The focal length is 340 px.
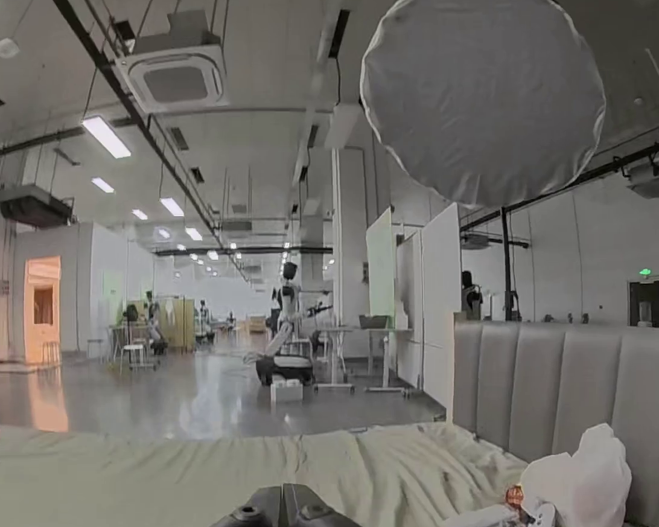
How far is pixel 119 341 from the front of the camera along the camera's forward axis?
18.160 feet

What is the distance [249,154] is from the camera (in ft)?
23.76

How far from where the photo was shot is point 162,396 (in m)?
3.30

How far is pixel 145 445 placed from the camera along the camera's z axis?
784 millimetres

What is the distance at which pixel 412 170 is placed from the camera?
4.094 ft

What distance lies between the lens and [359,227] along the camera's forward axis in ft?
20.55

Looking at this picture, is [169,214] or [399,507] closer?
[399,507]

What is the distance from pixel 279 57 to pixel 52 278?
20.112 ft

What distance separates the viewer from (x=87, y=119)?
3.42 metres

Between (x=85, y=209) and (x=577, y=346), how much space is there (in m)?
8.42

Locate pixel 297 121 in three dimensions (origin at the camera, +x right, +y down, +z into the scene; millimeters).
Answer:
(-560, -2792, 6422)

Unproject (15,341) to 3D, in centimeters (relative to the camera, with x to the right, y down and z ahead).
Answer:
(-652.8, 125.0, 498.6)

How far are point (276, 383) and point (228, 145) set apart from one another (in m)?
5.46

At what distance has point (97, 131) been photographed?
3.72 m

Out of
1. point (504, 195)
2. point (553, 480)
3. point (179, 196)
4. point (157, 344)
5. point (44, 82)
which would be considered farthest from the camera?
point (179, 196)

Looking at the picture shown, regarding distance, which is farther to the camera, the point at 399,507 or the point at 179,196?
the point at 179,196

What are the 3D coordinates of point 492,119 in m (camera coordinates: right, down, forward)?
(0.543, -0.501, 1.029)

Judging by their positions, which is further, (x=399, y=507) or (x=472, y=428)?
(x=472, y=428)

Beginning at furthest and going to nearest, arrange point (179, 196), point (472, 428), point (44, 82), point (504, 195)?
point (179, 196) → point (44, 82) → point (504, 195) → point (472, 428)

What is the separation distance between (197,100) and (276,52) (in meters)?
1.86

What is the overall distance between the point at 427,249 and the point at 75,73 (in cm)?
537.5

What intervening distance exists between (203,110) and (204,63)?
11.230 ft

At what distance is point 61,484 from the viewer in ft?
1.60
